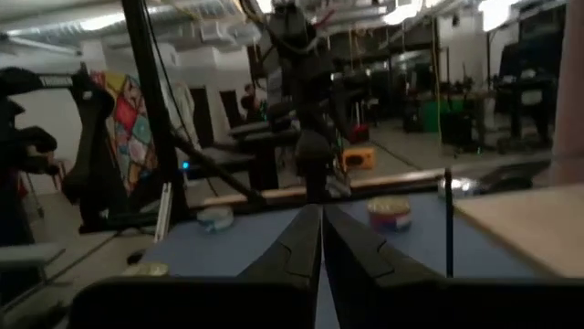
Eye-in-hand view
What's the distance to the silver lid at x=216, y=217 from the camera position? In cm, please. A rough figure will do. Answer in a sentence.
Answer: In this image, the depth of the silver lid at x=216, y=217 is roughly 68 centimetres.
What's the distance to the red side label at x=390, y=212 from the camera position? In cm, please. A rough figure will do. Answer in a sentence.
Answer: In this image, the depth of the red side label at x=390, y=212 is roughly 55 centimetres.
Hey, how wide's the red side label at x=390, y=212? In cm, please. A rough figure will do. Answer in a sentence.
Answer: Width-wise, the red side label at x=390, y=212 comes in at 8 centimetres.
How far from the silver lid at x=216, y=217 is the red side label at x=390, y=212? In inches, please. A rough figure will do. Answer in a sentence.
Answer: The 3D distance between the red side label at x=390, y=212 and the silver lid at x=216, y=217 comes to 15 inches.
